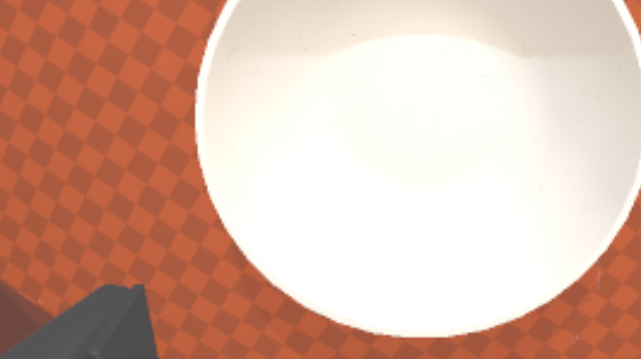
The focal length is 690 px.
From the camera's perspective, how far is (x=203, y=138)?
0.744 feet

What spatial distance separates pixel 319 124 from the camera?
0.861 feet

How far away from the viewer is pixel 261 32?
0.23m

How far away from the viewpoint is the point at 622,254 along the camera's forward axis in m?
0.27

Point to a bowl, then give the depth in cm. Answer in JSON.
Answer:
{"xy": [425, 114], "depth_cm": 25.8}

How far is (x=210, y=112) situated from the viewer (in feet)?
0.75
